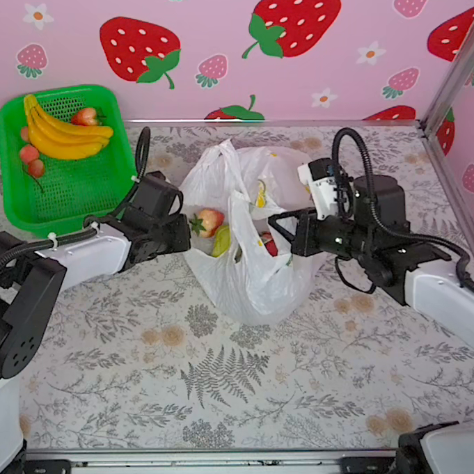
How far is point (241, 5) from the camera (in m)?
1.04
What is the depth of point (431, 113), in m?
1.24
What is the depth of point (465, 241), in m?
1.04
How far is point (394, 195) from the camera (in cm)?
67.0
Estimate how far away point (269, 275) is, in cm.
82.9
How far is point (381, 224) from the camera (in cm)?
67.0
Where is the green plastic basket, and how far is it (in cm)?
(65, 161), 114.6 cm
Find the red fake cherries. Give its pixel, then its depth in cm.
(33, 166), 112.1 cm
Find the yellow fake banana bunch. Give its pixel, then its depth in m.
(54, 136), 1.167 m
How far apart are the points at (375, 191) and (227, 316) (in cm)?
37.9
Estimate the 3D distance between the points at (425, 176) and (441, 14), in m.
0.35
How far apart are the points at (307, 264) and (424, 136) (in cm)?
61.1
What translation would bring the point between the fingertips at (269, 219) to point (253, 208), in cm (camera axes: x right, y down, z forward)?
-2.2, -1.7, 3.3
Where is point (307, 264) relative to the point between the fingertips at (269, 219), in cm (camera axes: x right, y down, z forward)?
6.6, 7.6, 0.3
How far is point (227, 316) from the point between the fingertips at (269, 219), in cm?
20.0
